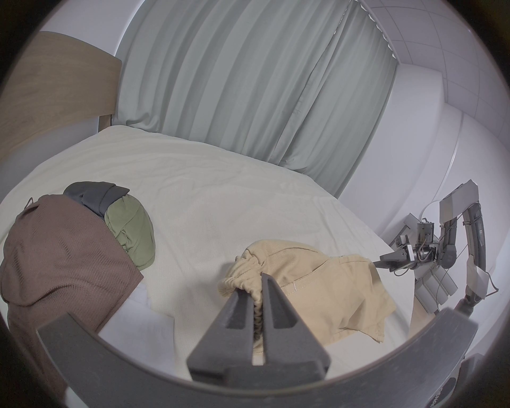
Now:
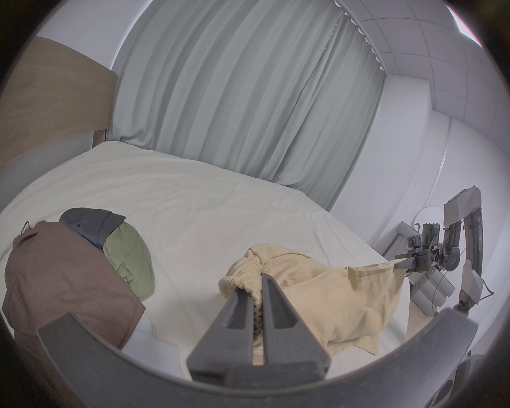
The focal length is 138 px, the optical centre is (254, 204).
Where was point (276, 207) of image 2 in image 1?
[283, 189]
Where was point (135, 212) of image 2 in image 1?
[140, 186]
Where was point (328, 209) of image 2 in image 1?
[336, 196]
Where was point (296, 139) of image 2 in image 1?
[305, 123]
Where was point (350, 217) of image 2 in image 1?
[358, 205]
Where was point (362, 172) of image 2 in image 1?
[372, 160]
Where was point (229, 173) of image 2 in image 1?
[236, 155]
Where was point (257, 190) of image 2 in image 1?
[264, 172]
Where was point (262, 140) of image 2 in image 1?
[269, 123]
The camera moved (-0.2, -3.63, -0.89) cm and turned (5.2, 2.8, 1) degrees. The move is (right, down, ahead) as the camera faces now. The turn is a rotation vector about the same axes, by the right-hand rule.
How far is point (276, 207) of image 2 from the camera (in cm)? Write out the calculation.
Same point in image 1: (283, 189)
Lens distortion: small
With the camera's turn undone = (283, 189) rotated by (-5.2, -2.8, -1) degrees = (276, 201)
Shift in y = 201 - 207 = -6 px, too small to triangulate
Depth by eye ≈ 77.4 cm
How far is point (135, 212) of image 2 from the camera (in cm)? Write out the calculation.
Same point in image 1: (140, 186)
Lens distortion: too large to triangulate
Depth by eye ≈ 30.2 cm
